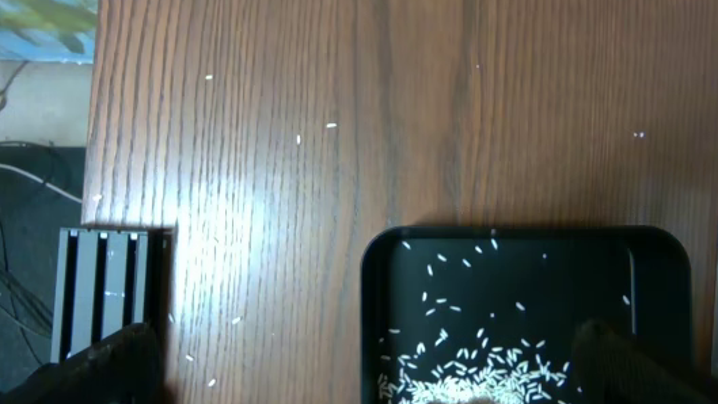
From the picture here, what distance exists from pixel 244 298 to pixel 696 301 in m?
0.30

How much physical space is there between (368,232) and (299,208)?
0.05 meters

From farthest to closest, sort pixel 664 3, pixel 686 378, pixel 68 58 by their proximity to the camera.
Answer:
pixel 68 58 > pixel 664 3 > pixel 686 378

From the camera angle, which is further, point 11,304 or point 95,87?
point 11,304

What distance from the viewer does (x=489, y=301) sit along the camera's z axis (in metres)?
0.29

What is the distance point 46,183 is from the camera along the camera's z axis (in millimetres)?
1154

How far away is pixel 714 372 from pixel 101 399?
0.35m

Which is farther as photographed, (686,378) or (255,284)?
(255,284)

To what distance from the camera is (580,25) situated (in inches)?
11.38

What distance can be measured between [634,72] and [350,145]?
19.6 centimetres

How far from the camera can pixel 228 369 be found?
11.80 inches

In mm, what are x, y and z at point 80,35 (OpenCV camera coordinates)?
(-628, -375, 986)

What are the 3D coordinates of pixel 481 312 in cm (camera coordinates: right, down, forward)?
(8.0, 7.2, 28.8)

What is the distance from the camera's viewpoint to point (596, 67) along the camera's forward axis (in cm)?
28.8

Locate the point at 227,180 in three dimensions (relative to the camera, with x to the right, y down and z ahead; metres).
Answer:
(-0.089, -0.014, 0.301)

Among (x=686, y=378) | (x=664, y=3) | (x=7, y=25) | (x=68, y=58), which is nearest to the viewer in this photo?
(x=686, y=378)

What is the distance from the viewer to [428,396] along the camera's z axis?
288mm

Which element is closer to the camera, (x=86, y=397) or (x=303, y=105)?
(x=86, y=397)

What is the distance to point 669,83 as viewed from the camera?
286 millimetres

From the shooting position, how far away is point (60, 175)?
1.16m

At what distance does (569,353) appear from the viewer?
284 millimetres

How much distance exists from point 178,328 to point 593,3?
0.36m

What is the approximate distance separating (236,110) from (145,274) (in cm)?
12.3
